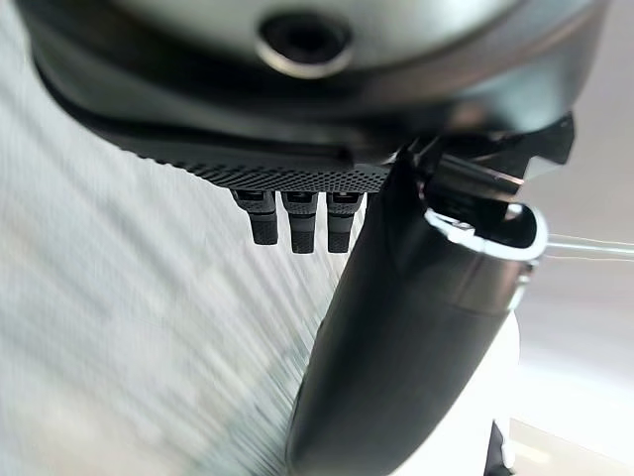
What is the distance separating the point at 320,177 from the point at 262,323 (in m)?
0.732

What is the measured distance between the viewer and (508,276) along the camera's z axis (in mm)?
46

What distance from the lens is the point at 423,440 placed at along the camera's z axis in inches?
2.55

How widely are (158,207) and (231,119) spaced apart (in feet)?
1.814

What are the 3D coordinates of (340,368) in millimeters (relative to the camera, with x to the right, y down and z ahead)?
(2, 24, 60)

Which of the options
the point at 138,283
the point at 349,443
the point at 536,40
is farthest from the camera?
the point at 138,283

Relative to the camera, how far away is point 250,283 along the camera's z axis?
702mm

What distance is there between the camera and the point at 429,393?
0.185 ft

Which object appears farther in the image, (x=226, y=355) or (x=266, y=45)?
(x=226, y=355)

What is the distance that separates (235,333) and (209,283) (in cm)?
15.2

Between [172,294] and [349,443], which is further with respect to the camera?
[172,294]

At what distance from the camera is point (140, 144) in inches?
2.49

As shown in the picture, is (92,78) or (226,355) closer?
(92,78)

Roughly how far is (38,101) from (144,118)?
506 mm

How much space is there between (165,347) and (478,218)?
67.4 centimetres

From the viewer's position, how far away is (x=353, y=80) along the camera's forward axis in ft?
0.163

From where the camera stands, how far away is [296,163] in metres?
0.063

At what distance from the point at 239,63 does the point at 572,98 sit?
0.175ft

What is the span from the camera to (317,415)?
0.066 meters

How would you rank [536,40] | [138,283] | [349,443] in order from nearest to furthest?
[536,40] < [349,443] < [138,283]

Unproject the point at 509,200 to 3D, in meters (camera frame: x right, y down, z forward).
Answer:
(0.033, -0.009, 0.056)

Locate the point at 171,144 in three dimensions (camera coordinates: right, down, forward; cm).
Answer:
(-3.3, -2.2, 6.2)

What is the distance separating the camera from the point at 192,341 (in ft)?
2.071
